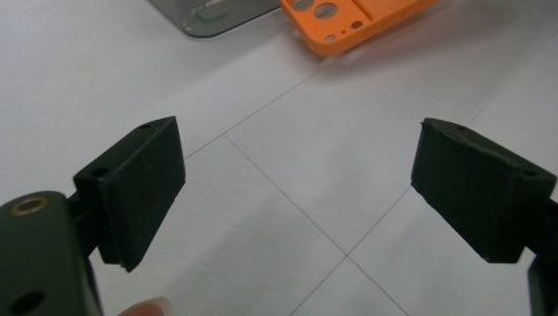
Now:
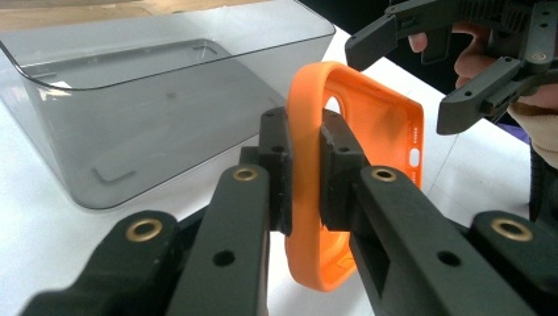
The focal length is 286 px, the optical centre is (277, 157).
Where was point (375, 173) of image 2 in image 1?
moved
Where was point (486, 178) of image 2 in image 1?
out of view
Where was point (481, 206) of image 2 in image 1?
out of view
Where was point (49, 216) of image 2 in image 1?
[168, 44]
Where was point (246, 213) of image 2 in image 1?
on the gripper
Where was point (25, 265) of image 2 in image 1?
[157, 71]
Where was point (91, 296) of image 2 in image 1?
on the gripper
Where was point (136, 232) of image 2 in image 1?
on the gripper
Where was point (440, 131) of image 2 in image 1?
moved
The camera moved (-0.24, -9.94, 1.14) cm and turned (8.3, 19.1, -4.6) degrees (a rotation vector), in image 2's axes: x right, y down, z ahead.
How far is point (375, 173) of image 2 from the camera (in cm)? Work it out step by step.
Match in image 1: it moved, so can't triangulate
Depth by eye ≈ 7.5 cm
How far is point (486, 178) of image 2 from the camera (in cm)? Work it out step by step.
Match in image 1: out of view, so can't triangulate
Depth by eye ≈ 35.2 cm
